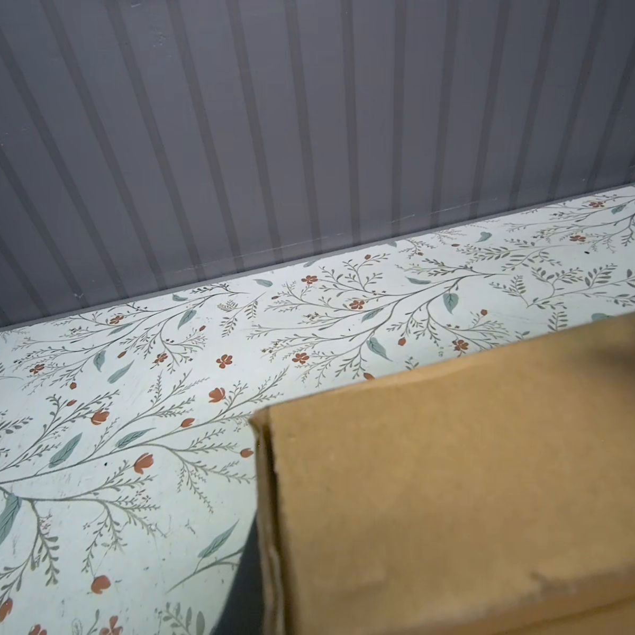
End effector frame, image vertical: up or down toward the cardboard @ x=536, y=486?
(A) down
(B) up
(B)
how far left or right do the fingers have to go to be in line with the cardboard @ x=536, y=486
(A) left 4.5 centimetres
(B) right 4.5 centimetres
(B)
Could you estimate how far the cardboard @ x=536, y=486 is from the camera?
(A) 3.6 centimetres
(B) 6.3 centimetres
(B)
